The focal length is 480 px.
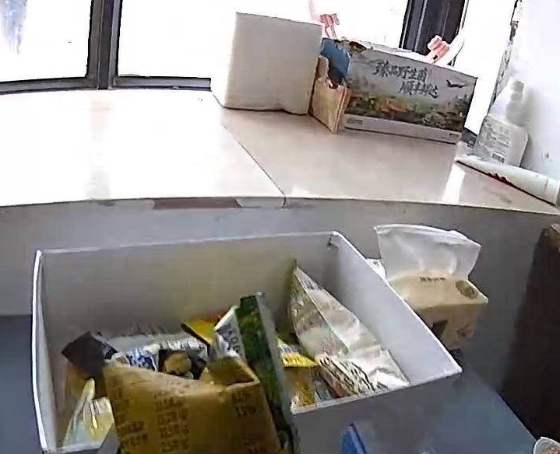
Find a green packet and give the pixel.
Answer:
[265, 361]

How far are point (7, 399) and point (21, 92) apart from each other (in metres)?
0.688

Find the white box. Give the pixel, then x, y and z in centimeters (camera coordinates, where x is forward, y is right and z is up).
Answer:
[409, 330], at (37.9, 10.8, -8.3)

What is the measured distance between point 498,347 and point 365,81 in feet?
1.804

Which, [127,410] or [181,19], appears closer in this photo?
[127,410]

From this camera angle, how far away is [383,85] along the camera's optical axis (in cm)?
83.5

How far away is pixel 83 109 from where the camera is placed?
74.0cm

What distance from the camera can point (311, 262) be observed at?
481mm

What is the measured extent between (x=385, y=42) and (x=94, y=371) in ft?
3.465

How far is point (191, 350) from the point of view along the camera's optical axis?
1.205 ft

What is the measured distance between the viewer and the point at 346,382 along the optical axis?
36.9cm

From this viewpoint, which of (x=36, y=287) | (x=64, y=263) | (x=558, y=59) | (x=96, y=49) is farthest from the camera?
(x=96, y=49)

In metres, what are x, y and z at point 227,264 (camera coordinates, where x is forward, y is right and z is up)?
(0.443, -0.049, -0.035)

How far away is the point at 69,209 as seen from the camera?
436mm

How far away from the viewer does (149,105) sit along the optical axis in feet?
2.624

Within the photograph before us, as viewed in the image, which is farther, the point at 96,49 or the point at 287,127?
the point at 96,49

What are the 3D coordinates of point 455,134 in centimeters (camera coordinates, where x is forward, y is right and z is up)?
(95.1, 36.7, 20.3)

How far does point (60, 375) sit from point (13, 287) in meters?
0.132

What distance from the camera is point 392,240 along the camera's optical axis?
0.494 m
